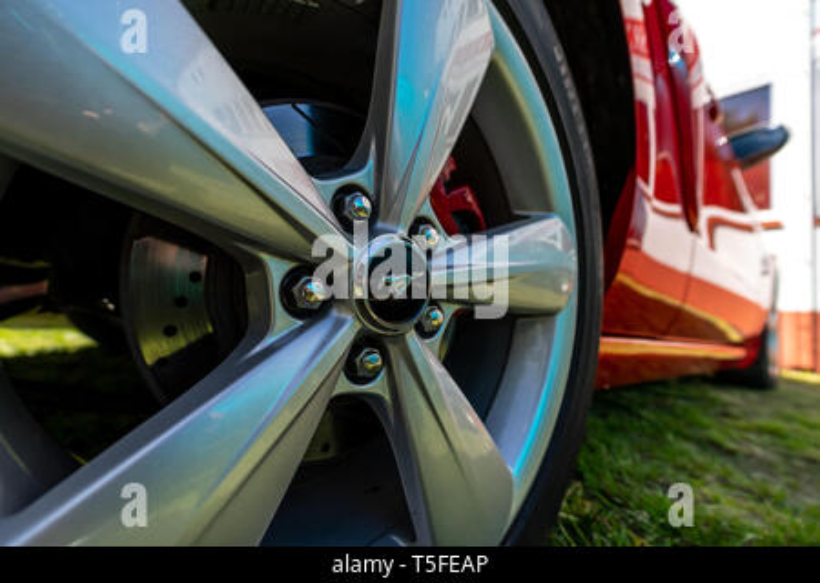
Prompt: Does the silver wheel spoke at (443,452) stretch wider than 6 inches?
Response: Nope.

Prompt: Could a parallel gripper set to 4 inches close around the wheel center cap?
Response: Yep.

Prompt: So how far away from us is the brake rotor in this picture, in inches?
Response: 22.8

